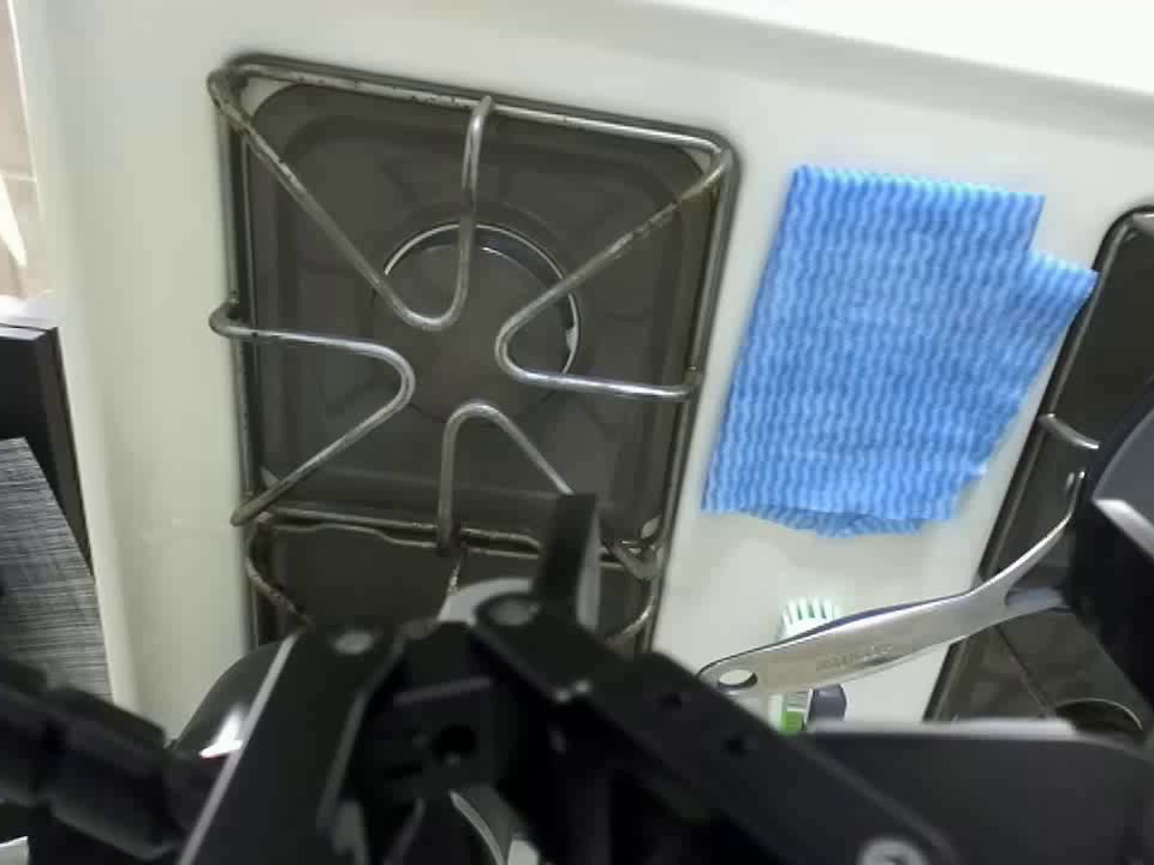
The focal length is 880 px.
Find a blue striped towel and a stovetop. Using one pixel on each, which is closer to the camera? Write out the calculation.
Blue striped towel: pixel (916, 310), depth ≈ 40.2 cm
Stovetop: pixel (1028, 670), depth ≈ 50.5 cm
Comparison: 40.2 < 50.5
Closer to the camera: blue striped towel
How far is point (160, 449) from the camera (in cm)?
43.3
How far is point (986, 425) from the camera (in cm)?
43.2
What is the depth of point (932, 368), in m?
0.416
